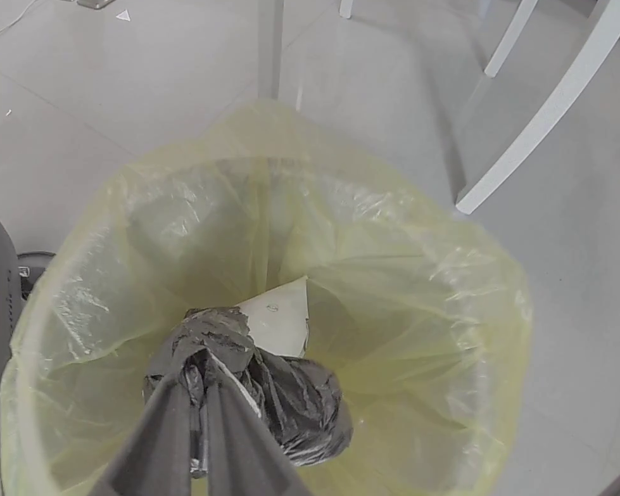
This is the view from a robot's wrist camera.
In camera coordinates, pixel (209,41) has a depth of 571 mm.
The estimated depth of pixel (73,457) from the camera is 107 mm.
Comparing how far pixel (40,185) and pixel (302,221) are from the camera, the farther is pixel (40,185).
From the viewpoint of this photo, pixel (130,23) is 578 mm away.
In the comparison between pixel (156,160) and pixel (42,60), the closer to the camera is pixel (156,160).
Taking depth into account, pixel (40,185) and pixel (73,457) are 471 mm apart.
